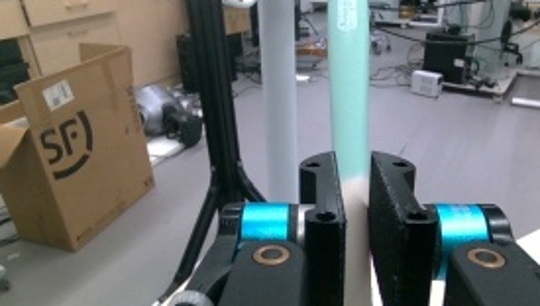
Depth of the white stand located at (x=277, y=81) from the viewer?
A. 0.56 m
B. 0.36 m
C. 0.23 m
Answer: C. 0.23 m
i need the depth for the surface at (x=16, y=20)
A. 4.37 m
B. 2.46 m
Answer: B. 2.46 m
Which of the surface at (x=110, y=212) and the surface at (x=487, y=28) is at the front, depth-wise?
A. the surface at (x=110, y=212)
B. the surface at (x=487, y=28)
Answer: A. the surface at (x=110, y=212)
